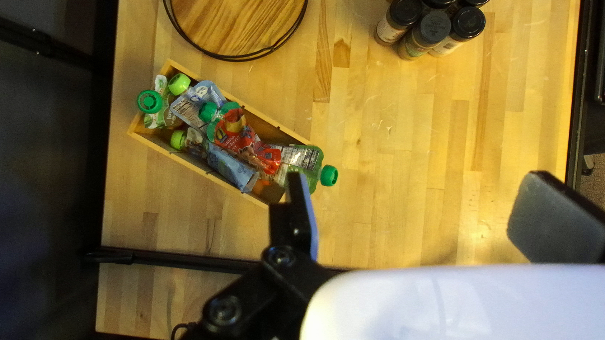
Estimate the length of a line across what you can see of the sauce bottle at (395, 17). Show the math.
Actual span ≈ 3.9 cm
Endpoints: (387, 10), (407, 29)
Span in the image = √((407 - 387)² + (29 - 10)²) = 28 px
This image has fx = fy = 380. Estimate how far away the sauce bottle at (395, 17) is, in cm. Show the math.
Distance = focal length × actual span / span in the image = 380 × 3.9 / 28 = 52.9 cm
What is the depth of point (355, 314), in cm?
7.1
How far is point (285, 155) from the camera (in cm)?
58.9
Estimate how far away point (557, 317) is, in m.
0.069
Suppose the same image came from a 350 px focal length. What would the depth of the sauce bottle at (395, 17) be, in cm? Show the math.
Distance = focal length × actual span / span in the image = 350 × 3.9 / 28 = 48.8 cm
